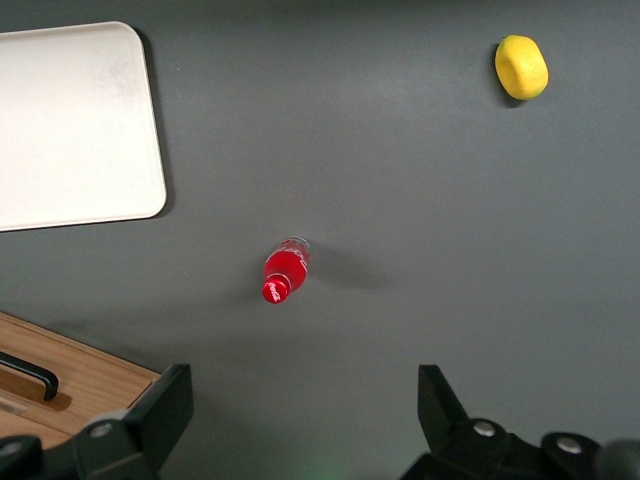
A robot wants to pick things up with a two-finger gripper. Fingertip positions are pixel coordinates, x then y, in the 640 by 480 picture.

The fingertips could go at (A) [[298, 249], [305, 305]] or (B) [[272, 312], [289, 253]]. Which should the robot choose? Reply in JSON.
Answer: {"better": "B", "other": "misses"}

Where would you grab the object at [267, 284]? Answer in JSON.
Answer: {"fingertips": [[248, 285], [309, 272]]}

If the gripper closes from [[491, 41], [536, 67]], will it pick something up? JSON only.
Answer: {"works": false, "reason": "finger_hits_object"}

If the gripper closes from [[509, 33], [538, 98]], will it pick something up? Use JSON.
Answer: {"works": true}

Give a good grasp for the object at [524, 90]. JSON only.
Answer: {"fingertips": [[487, 63], [552, 79]]}

